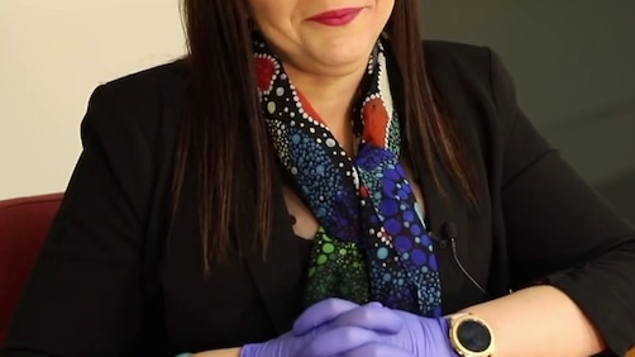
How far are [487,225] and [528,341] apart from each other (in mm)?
310

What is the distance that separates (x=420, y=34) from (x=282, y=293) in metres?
0.44

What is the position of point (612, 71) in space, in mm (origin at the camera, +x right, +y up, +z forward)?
(871, 315, 4335)

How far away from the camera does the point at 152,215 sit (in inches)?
73.4

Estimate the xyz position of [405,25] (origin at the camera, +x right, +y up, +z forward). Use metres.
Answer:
(0.12, 0.21, 2.04)

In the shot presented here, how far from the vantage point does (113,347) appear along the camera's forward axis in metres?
1.84

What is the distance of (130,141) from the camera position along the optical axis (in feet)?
6.20

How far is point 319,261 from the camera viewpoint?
6.11 feet

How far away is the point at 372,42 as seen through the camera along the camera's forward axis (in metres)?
1.90

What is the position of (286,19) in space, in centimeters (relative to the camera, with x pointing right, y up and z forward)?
(-4, 20, 188)

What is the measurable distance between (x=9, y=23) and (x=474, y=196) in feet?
6.60

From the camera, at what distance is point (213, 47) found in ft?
6.35

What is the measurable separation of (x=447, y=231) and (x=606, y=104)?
2.54 metres

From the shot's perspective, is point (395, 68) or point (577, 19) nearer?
point (395, 68)

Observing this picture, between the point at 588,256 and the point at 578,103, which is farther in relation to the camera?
the point at 578,103

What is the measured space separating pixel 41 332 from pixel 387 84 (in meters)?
0.57

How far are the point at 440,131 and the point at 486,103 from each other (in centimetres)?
9

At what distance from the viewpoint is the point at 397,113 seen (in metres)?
2.00

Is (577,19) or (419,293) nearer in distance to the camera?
(419,293)

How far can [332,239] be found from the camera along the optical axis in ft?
6.19

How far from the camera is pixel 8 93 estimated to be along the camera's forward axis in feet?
12.3
